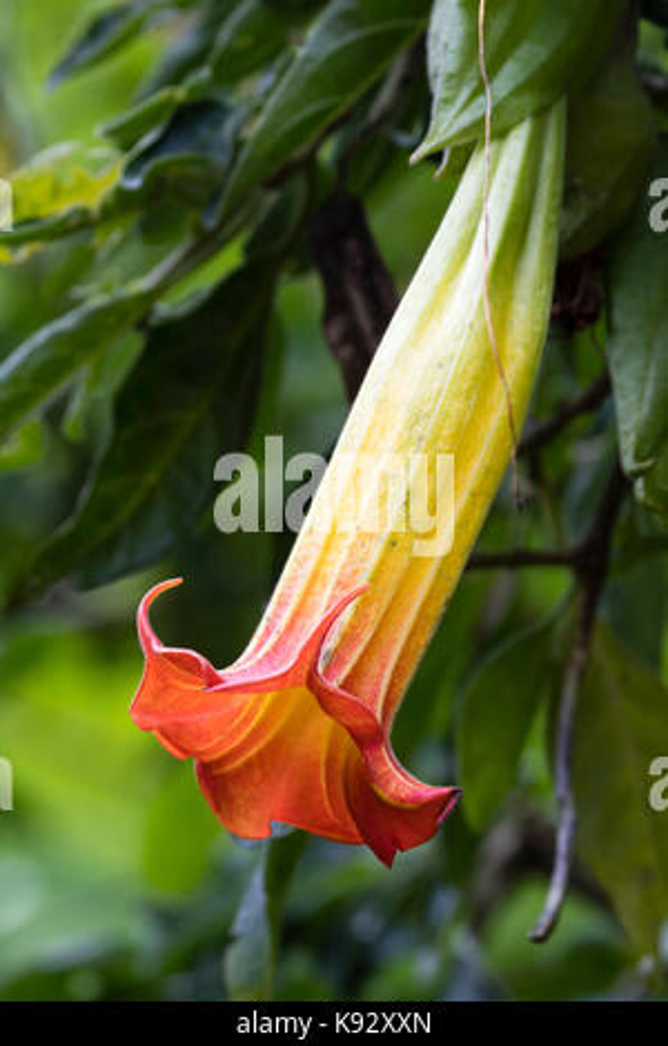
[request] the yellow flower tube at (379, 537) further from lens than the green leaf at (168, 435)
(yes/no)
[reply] No
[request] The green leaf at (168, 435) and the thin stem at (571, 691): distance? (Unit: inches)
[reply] 4.9
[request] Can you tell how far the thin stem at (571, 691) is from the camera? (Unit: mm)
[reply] 542
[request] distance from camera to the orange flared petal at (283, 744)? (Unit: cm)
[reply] 41.3
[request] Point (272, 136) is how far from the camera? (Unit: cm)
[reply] 48.6
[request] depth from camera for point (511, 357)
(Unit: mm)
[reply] 426
